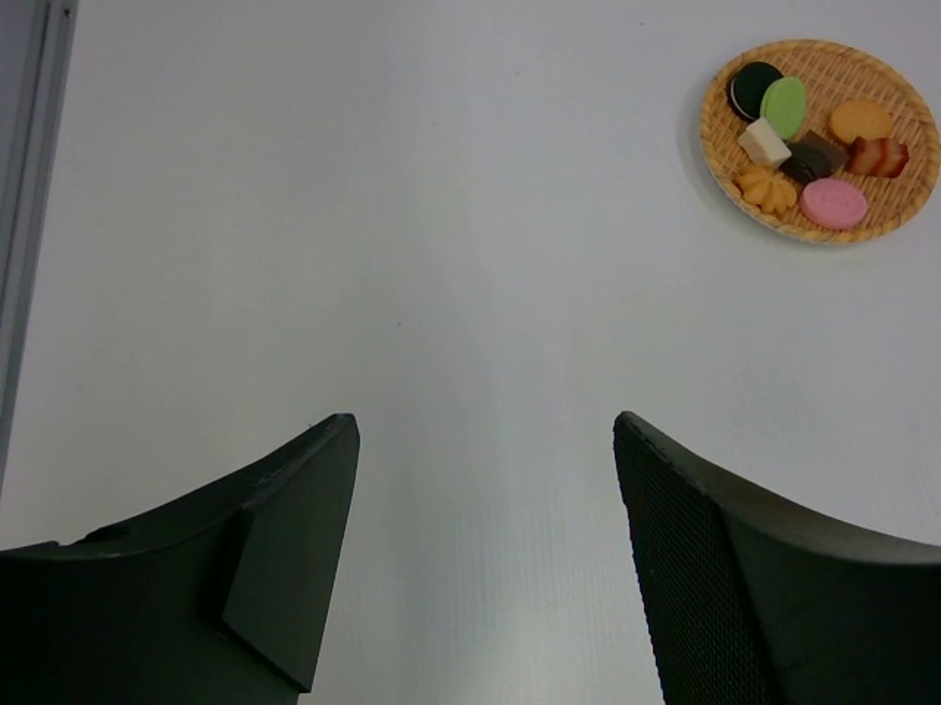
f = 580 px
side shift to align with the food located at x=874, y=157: right 28.3 centimetres
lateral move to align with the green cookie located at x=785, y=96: right 22.2 centimetres
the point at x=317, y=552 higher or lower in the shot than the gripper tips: lower
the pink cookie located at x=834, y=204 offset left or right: right 25.1 centimetres
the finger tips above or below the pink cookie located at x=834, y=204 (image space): below
